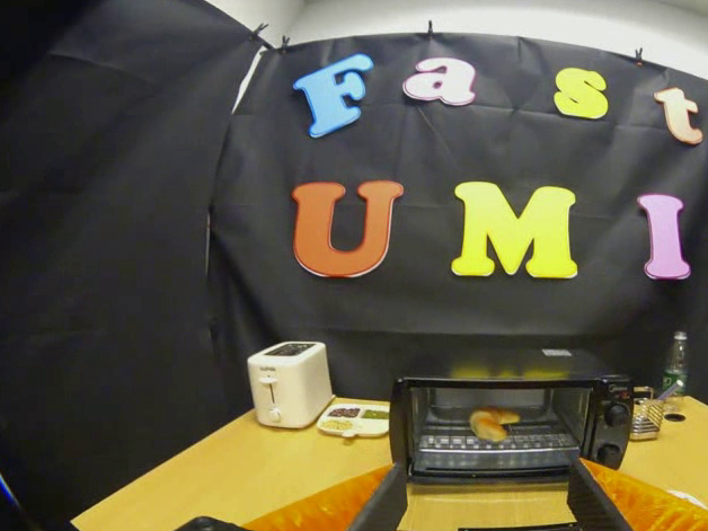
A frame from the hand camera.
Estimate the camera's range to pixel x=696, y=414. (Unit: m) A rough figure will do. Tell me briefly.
The distance between the lens and pixel x=696, y=414 is 0.45 m.
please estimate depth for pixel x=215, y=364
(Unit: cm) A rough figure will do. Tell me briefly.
Along the camera's viewing axis, pixel x=215, y=364 is 104 cm out.
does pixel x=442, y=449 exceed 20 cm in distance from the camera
Yep
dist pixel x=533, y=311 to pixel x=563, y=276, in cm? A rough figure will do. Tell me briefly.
Pixel x=533, y=311 and pixel x=563, y=276 are 14 cm apart.
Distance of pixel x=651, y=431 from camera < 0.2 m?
Nope
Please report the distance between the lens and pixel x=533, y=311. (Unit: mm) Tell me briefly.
In camera coordinates, pixel x=533, y=311 has a depth of 843 mm.
